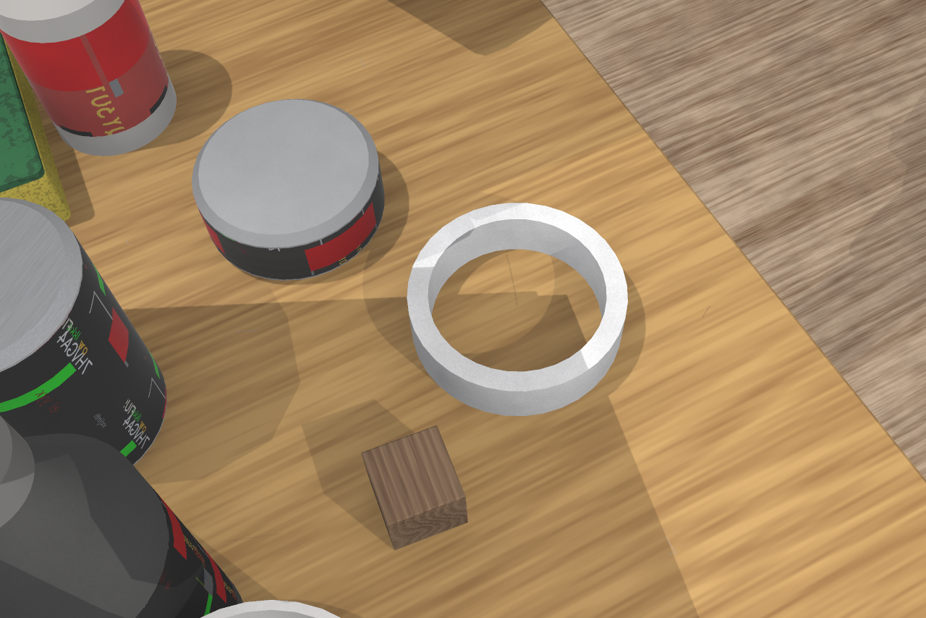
d(the cube seen at [416, 487], the can seen at [289, 189]): 150mm
the spot at [911, 134] to the cube seen at [416, 487] depth separation: 1196mm
dist the spot at [911, 134] to the spot at [66, 413]: 1507mm
the spot at [22, 121] or the spot at [420, 450] farther away: the spot at [22, 121]
measured distance the spot at [43, 553] to the spot at [877, 432]: 323mm
the can seen at [289, 189] distance from viewpoint: 449mm
the spot at [877, 432] distance from viewpoint: 419mm
